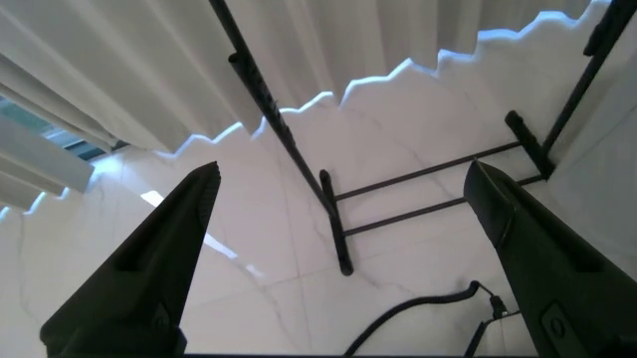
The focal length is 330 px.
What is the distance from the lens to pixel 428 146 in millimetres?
1215

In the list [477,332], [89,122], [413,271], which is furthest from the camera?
[89,122]

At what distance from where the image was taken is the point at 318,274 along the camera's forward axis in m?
1.086

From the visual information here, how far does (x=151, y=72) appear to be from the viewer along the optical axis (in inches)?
46.95

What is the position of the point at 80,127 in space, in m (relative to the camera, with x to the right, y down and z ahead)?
(-1.030, -0.229, 1.396)

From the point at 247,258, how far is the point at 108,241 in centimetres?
67.1

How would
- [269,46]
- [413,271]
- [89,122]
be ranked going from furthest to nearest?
[89,122] > [269,46] > [413,271]

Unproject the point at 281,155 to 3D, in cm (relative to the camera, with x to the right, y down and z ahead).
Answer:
(-14.9, -10.4, 136.9)

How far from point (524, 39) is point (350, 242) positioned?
1.102 metres

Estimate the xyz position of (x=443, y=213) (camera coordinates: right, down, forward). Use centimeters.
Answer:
(42.3, 11.1, 108.0)

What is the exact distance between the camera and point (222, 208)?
1312 mm

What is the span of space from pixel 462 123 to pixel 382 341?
82.4 cm

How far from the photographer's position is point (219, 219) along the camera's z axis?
1.291 meters

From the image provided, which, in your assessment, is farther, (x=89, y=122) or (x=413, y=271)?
(x=89, y=122)

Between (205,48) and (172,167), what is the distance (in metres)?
0.608

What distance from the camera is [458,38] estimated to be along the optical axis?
1293mm

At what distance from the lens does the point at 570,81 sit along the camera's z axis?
46.83 inches

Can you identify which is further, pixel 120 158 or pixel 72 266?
pixel 120 158

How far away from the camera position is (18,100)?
122.6cm

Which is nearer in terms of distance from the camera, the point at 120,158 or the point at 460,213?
the point at 460,213

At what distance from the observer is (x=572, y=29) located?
1285 millimetres

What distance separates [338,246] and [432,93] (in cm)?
74.0

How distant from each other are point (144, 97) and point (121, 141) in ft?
1.471
